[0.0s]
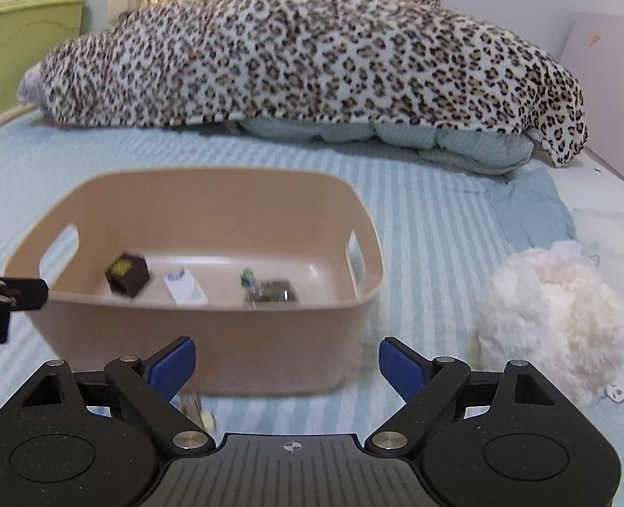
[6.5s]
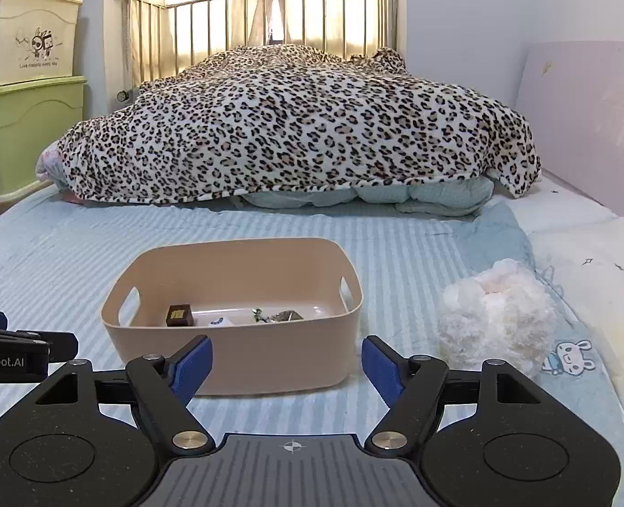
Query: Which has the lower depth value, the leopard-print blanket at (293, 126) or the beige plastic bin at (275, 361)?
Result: The beige plastic bin
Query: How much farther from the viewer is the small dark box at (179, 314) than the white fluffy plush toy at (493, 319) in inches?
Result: 4.0 in
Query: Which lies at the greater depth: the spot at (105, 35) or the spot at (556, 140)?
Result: The spot at (105, 35)
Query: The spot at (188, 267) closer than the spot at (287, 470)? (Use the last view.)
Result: No
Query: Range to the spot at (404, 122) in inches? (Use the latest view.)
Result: 29.1 in
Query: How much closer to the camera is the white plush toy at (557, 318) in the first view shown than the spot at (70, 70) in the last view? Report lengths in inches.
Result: 34.9 in
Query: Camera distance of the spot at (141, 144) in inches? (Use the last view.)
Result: 32.8 in
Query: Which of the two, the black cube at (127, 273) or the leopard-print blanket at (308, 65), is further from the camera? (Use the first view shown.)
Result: The leopard-print blanket
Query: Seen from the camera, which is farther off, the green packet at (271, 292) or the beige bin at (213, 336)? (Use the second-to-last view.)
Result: The green packet
